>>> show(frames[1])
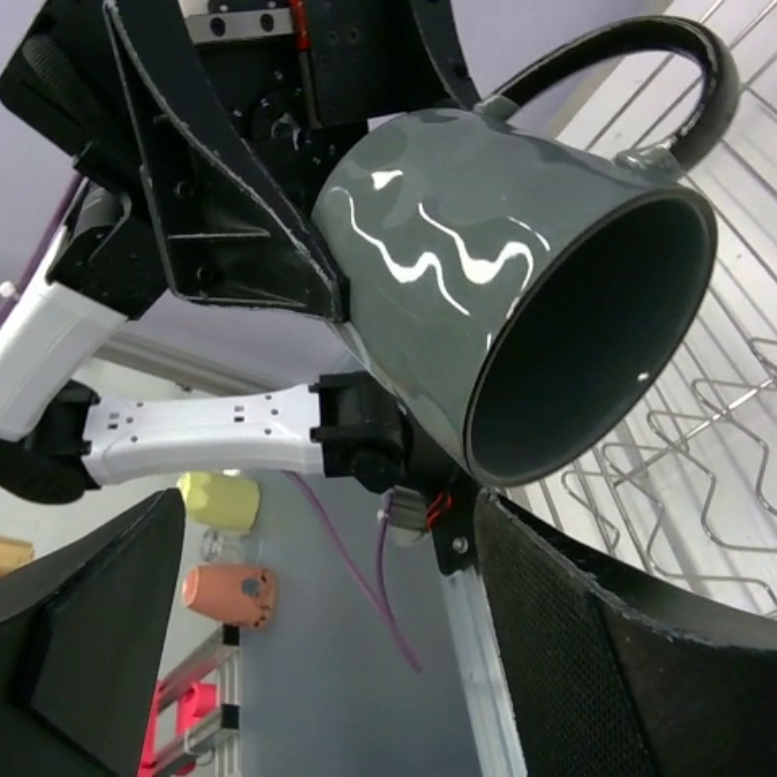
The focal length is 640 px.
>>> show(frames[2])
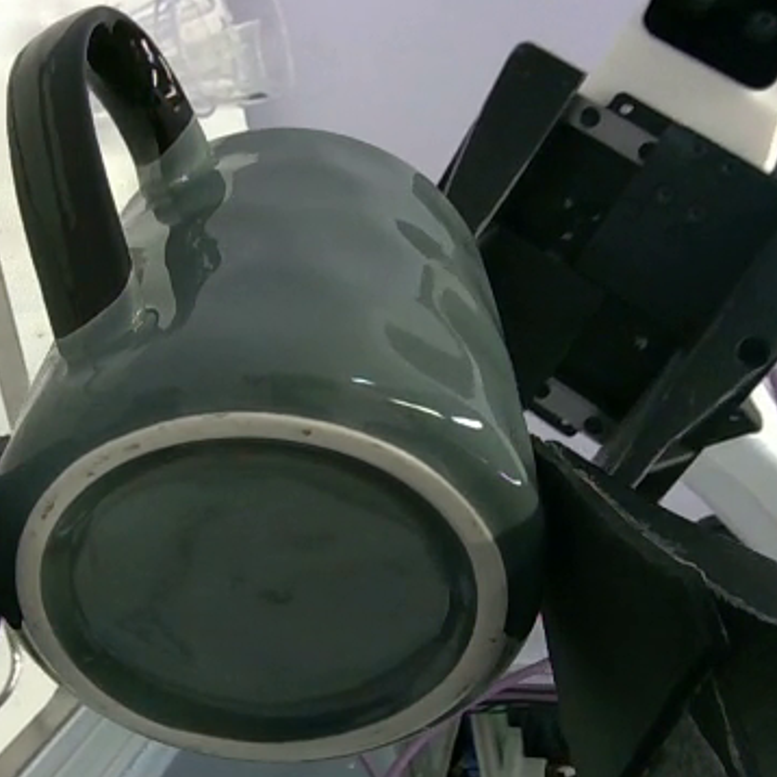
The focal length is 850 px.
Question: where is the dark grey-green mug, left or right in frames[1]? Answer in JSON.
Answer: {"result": "right"}

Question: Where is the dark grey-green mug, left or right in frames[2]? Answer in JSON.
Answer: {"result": "left"}

